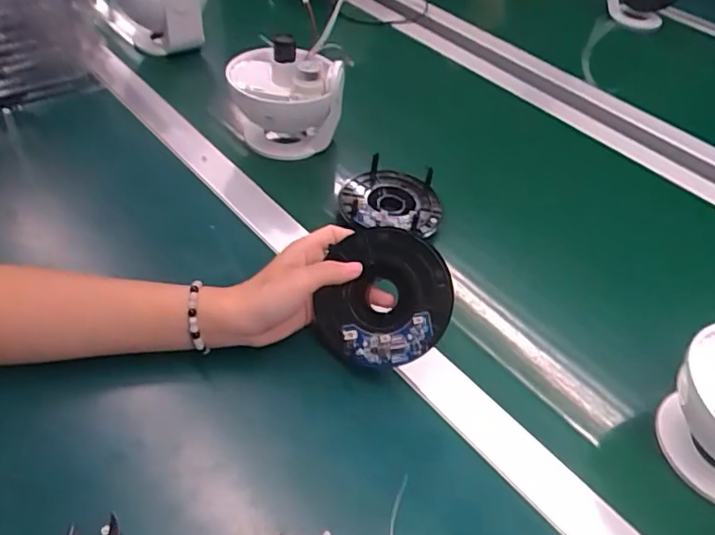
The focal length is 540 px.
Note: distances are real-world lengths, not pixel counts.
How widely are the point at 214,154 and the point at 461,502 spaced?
42.6 cm

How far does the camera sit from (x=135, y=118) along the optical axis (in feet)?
2.031

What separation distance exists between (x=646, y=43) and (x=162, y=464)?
1.138 m

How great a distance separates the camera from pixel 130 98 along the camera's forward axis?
0.639 metres

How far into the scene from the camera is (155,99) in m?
0.646

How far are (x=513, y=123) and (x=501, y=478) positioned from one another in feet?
1.836

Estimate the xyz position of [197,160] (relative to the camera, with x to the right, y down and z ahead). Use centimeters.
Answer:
(-16.9, -11.3, 57.5)

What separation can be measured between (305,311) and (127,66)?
47.7 centimetres

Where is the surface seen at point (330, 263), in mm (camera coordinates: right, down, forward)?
(-20, -3, 395)

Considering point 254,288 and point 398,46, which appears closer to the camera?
point 254,288

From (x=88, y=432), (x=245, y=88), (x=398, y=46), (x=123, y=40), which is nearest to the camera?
(x=88, y=432)

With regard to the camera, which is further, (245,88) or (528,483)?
(245,88)

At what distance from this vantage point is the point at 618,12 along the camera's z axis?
1.065m

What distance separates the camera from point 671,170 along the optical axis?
2.349ft

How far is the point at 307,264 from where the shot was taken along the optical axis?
0.392m

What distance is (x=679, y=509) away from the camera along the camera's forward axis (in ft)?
1.326

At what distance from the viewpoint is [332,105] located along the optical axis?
551 mm

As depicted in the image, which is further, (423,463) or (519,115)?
(519,115)

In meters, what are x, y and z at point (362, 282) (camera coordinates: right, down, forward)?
(0.004, 0.012, 0.413)

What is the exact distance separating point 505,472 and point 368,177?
0.322 metres

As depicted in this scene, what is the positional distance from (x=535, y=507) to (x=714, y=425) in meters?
0.124

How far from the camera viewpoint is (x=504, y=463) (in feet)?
1.237

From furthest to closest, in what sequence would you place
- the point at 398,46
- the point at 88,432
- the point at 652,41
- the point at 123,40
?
the point at 652,41
the point at 398,46
the point at 123,40
the point at 88,432
